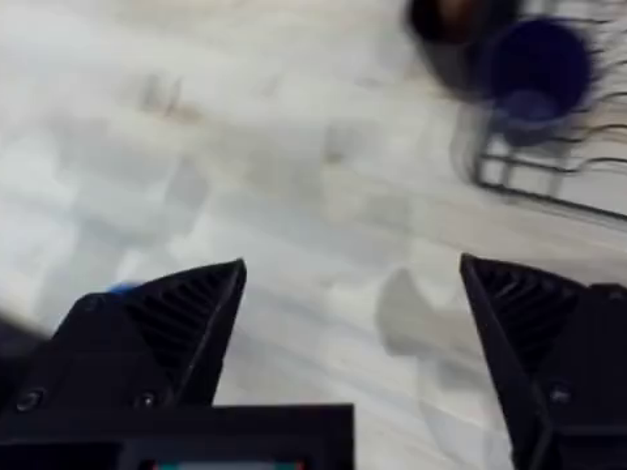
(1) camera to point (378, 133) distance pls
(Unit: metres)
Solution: The camera is 0.474 metres from point (378, 133).
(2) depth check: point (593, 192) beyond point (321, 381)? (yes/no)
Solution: no
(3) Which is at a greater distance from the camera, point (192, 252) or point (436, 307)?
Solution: Point (192, 252), by depth.
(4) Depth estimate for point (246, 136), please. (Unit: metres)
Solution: 0.519 metres or so.
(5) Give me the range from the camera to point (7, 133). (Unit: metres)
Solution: Approximately 0.623 metres.
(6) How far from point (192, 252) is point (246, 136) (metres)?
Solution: I get 0.138 metres.
